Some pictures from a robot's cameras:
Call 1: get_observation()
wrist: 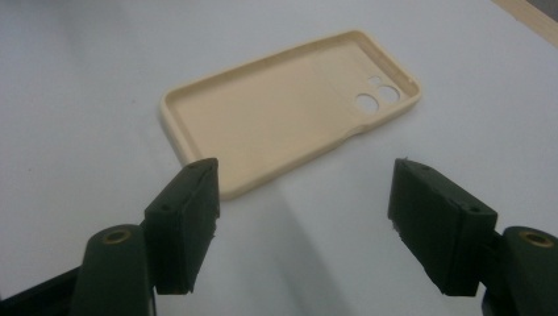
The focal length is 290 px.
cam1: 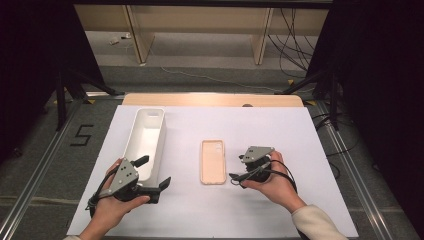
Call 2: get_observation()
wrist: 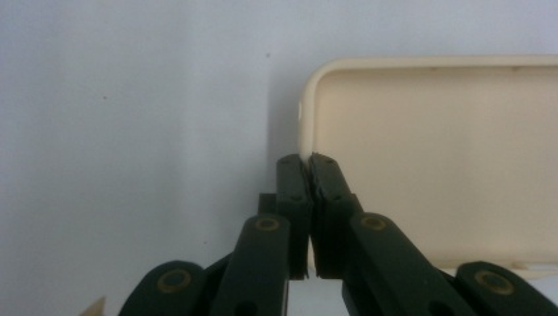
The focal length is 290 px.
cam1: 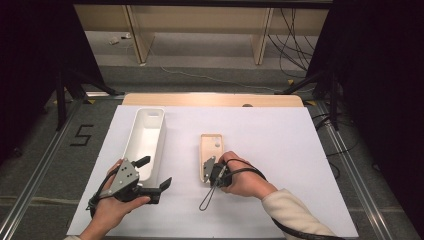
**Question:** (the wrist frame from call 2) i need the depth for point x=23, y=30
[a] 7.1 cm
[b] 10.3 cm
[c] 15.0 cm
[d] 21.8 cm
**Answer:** b

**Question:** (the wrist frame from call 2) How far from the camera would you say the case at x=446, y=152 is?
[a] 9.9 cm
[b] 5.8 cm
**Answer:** a

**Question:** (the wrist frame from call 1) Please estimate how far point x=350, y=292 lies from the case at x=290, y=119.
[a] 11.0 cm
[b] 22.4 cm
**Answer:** a

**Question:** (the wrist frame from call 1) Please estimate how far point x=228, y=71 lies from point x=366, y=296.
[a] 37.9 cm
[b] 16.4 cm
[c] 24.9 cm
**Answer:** b

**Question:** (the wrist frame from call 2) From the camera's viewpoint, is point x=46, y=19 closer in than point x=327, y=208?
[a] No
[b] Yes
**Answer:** a

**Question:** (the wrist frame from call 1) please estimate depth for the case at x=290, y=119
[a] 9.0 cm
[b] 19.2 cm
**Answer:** b

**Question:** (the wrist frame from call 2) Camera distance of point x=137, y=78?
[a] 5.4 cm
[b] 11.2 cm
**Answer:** b

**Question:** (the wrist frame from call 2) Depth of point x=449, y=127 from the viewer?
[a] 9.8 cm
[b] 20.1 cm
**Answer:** a

